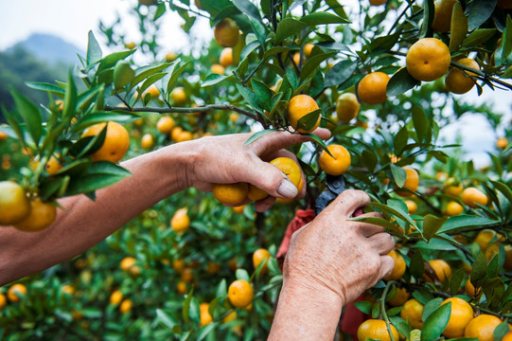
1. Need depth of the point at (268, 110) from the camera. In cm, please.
About 52.0 centimeters.
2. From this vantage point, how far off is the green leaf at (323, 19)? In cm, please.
About 52.4 centimeters from the camera.
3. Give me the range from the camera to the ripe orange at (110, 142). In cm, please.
The camera is 42.7 centimeters from the ripe orange at (110, 142).
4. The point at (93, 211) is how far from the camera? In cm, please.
Its depth is about 63.4 centimeters.
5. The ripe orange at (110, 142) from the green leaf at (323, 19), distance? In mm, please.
approx 307 millimeters
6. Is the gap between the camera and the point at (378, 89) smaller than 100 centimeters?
Yes
